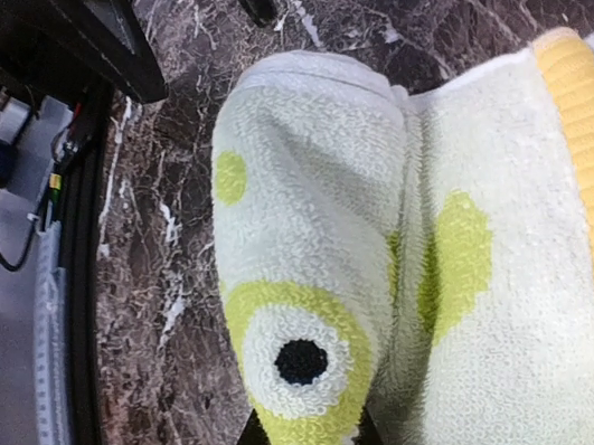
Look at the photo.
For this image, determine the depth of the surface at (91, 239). 24.4 cm
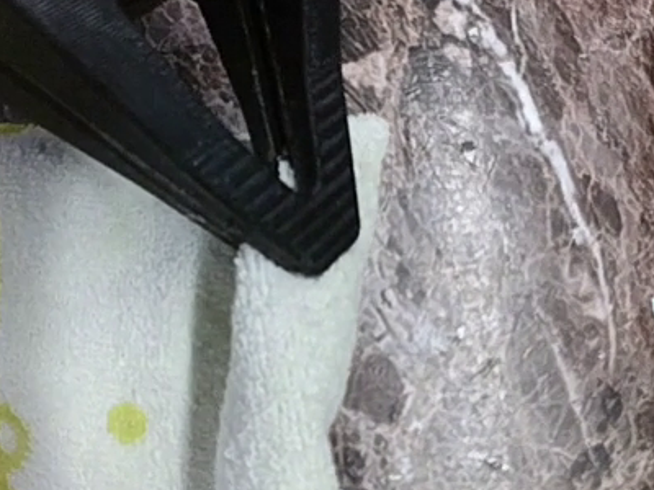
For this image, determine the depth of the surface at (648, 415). 13.7 cm
